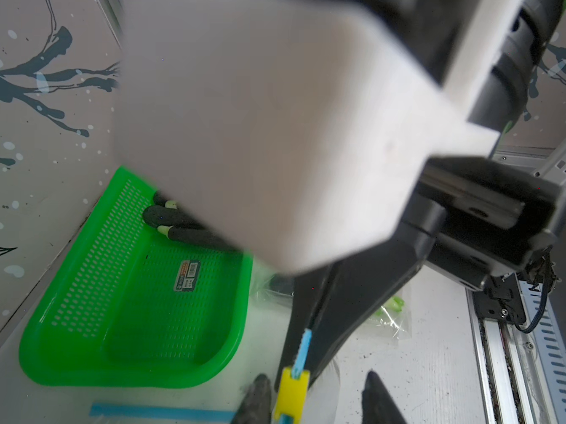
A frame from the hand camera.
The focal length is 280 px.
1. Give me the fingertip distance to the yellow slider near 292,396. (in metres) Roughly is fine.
0.01
